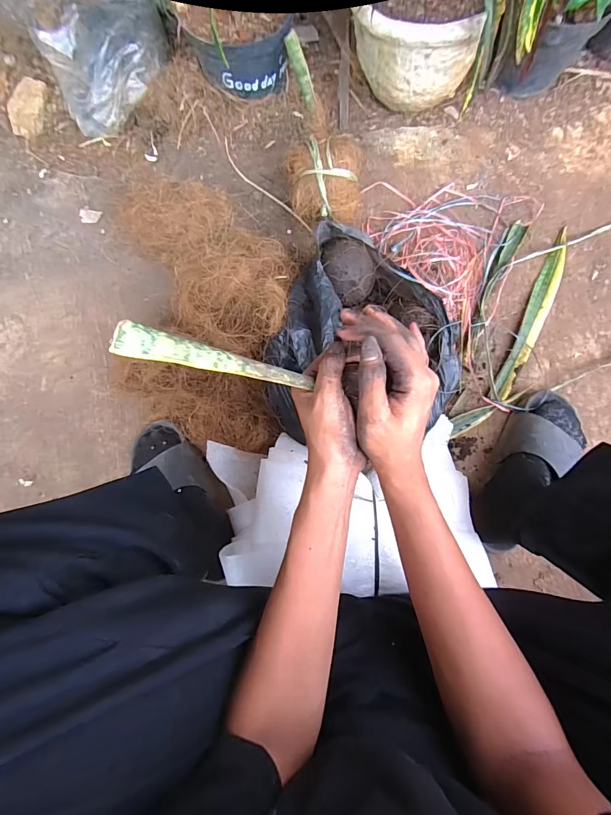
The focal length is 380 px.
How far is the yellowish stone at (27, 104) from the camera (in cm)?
66.4
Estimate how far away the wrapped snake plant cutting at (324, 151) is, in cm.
58.4
